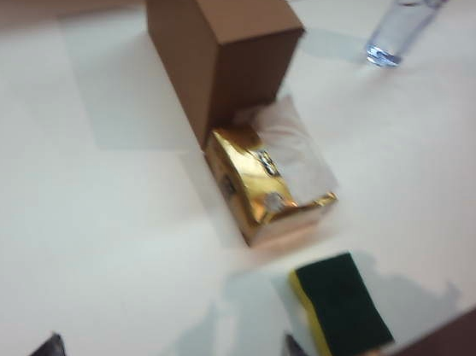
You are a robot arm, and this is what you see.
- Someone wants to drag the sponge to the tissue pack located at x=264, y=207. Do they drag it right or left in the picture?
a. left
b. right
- a
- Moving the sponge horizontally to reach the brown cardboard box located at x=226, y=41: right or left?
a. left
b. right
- a
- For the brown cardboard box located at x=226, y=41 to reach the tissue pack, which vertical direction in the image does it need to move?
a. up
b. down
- b
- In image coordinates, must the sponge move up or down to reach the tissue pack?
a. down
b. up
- b
